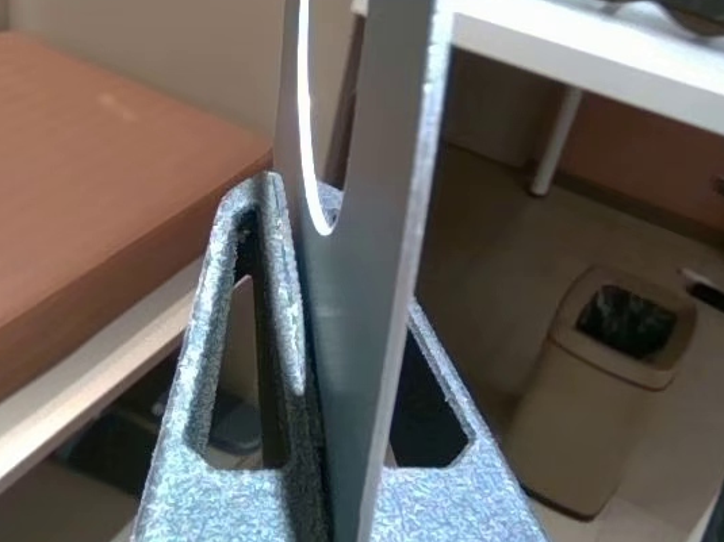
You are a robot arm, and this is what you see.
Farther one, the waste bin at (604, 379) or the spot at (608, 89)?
the waste bin at (604, 379)
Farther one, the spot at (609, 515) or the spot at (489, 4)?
the spot at (609, 515)
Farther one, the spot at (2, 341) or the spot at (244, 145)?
the spot at (244, 145)
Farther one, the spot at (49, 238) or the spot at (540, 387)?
the spot at (540, 387)
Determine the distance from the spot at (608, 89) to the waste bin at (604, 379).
0.480 m
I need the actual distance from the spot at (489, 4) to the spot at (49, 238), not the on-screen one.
0.471 m
